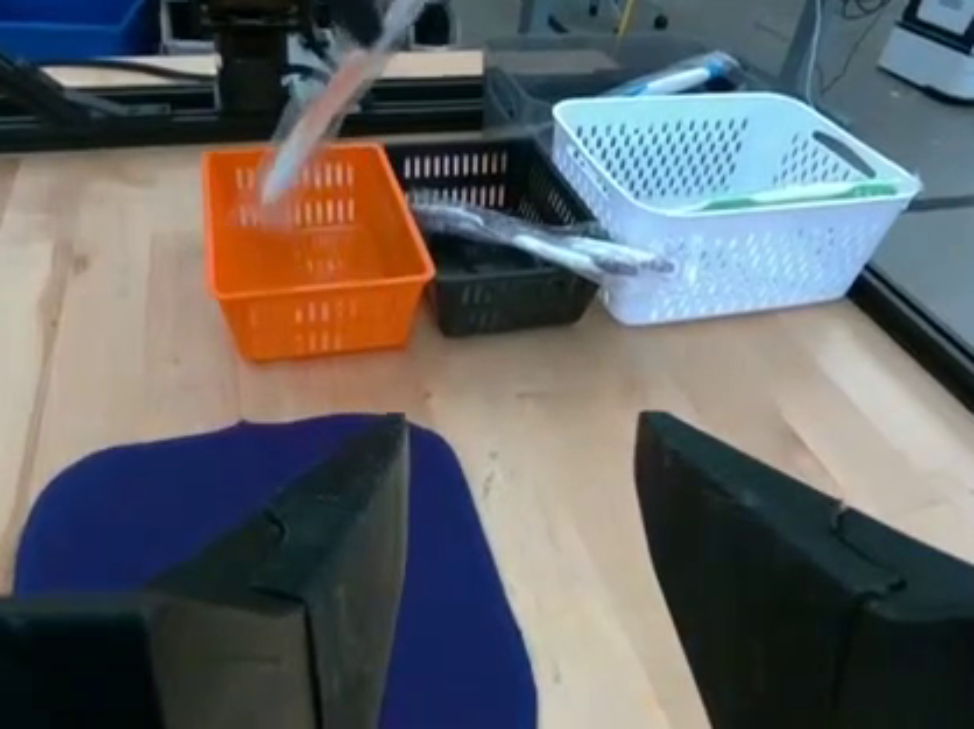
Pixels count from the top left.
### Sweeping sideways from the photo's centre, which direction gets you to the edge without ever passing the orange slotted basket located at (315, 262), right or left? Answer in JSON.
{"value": "right"}

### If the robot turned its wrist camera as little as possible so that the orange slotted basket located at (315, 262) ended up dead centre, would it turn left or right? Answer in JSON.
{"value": "left"}

